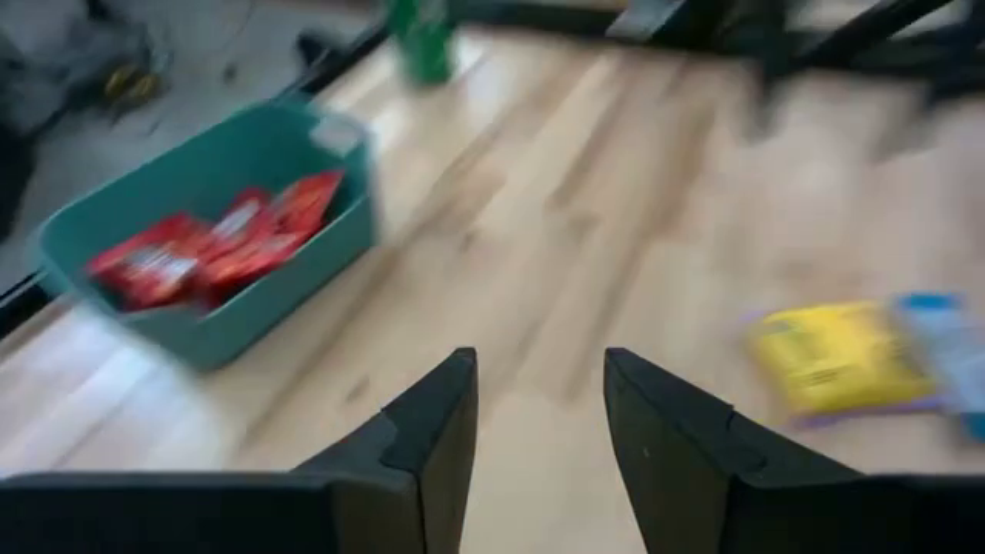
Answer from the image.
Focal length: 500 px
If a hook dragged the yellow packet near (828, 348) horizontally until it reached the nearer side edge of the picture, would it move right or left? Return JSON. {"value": "right"}
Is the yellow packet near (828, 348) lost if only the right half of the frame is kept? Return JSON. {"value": "no"}
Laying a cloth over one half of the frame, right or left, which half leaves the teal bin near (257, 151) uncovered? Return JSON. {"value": "right"}
